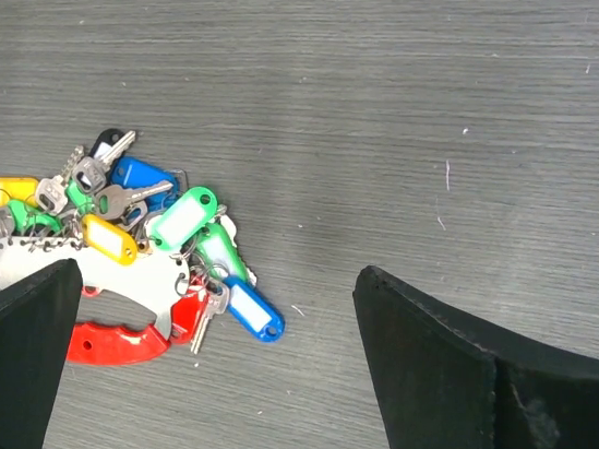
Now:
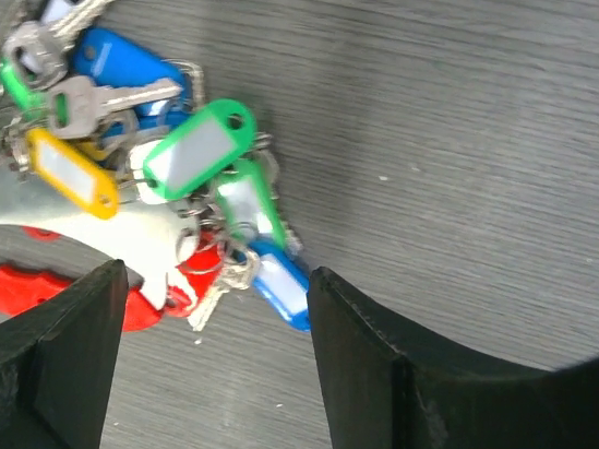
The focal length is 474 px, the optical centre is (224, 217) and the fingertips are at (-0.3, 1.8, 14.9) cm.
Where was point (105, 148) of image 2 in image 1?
[130, 224]
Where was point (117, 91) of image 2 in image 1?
[136, 190]
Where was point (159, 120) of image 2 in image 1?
[161, 205]
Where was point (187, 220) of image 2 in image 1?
[181, 266]
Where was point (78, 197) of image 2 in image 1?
[112, 254]
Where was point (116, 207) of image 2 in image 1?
[134, 256]
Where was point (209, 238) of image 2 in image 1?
[197, 279]
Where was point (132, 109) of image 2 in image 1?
[145, 200]
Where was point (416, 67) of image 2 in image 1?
[305, 157]
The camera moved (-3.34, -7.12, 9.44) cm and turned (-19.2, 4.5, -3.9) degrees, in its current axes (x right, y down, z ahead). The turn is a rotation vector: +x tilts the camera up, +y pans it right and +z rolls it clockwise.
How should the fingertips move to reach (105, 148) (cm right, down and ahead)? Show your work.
In image 1: (130, 224)
Lens distortion: small
With the camera's turn undone = (130, 224) rotated by (19.2, -4.5, 3.9) degrees = (89, 50)
Disparity in y = 50 - 148 = -98 px
Pixels from centre = 50 - 217 = -167 px
Depth = (focal length * move down - pixels from centre * move ahead) / disparity = (474 * (-7.12) - (-167) * 9.44) / (-98) = (-3374.88 - (-1576.48)) / (-98) = -1798.4 / (-98) = 18.4 cm
Right of the camera = (x - centre x) * depth / focal length = (105 - 224) * 18.4 / 474 = -4.6 cm
Down from the camera = (y - centre y) * depth / focal length = (148 - 217) * 18.4 / 474 = -2.7 cm
From the fingertips = (right, down, depth) - fingertips = (-4.6, -2.7, 18.4) - (-0.3, 1.8, 14.9) = (-4.3, -4.5, 3.5) cm
If I closed now, would that point be between the fingertips? no
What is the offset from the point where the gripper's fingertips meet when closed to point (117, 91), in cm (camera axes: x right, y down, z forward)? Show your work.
In image 1: (136, 190)
Lens distortion: small
With the camera's turn undone = (136, 190) rotated by (19.2, -4.5, 3.9) degrees = (95, 11)
Disparity in y = 11 - 91 = -80 px
Pixels from centre = 11 - 217 = -206 px
Depth = (focal length * move down - pixels from centre * move ahead) / disparity = (474 * (-7.12) - (-206) * 9.44) / (-80) = (-3374.88 - (-1944.64)) / (-80) = -1430.24 / (-80) = 17.9 cm
Right of the camera = (x - centre x) * depth / focal length = (117 - 224) * 17.9 / 474 = -4.0 cm
Down from the camera = (y - centre y) * depth / focal length = (91 - 217) * 17.9 / 474 = -4.8 cm
From the fingertips = (right, down, depth) - fingertips = (-4.0, -4.8, 17.9) - (-0.3, 1.8, 14.9) = (-3.7, -6.6, 3.0) cm
If I closed now, would that point be between the fingertips? no
